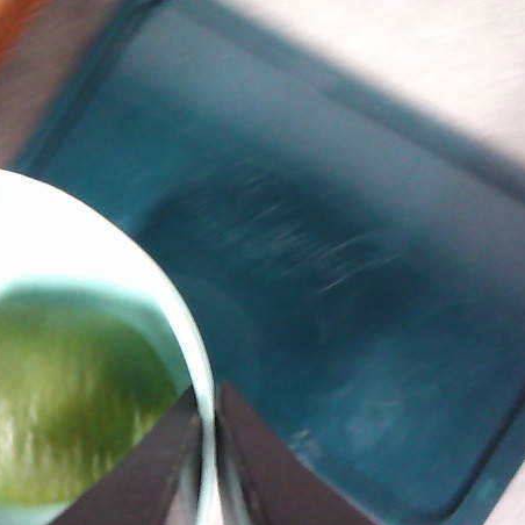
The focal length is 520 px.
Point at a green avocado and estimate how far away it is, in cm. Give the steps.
Pixel: (9, 404)
Edges: (13, 503), (27, 305)
Size in the image = √((27 - 13)² + (503 - 305)²) = 198 px
Actual size ≈ 4.8 cm
Distance from the camera = focal length · actual size / size in the image = 520 · 4.8 / 198 = 12.6 cm
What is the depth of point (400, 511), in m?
0.224
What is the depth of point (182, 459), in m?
0.088
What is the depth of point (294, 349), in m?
0.237
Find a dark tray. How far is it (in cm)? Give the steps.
Pixel: (368, 266)
Edges: (225, 378), (404, 108)
Size in the image = √((404 - 225)² + (378 - 108)²) = 324 px
Actual size ≈ 14.8 cm
Distance from the camera = focal length · actual size / size in the image = 520 · 14.8 / 324 = 23.8 cm
